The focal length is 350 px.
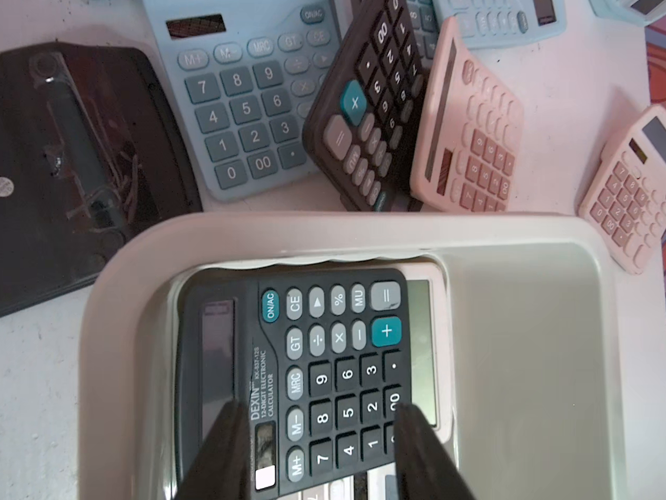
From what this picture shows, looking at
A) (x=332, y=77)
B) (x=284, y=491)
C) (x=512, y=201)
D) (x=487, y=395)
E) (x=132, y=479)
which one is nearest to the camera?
(x=132, y=479)

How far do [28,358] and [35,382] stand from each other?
0.042 ft

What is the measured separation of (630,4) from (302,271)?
0.466 metres

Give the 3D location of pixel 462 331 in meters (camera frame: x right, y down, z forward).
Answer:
(0.091, 0.052, 0.248)

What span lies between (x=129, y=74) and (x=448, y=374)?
27.2 centimetres

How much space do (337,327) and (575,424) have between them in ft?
0.433

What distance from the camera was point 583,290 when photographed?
0.172 metres

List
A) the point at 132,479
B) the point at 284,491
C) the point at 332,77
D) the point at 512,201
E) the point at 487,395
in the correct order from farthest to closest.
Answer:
1. the point at 512,201
2. the point at 487,395
3. the point at 284,491
4. the point at 332,77
5. the point at 132,479

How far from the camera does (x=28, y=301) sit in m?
0.187

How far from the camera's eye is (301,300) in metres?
0.212

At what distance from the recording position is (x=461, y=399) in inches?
10.07

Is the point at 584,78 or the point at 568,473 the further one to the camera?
the point at 584,78

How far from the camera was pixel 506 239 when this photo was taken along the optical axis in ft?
0.469

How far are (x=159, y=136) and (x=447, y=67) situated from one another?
20.2cm

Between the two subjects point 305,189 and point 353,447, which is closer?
point 353,447

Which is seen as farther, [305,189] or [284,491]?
[305,189]

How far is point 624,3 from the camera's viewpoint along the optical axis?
1.199 feet

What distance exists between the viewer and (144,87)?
0.207 meters

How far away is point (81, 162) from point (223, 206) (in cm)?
8.1

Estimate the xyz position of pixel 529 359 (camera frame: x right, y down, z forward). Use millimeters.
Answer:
(112, 57, 201)

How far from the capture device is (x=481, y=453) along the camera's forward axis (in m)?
0.242

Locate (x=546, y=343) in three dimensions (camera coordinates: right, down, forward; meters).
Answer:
(0.116, 0.047, 0.191)

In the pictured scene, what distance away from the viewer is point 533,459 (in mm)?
205
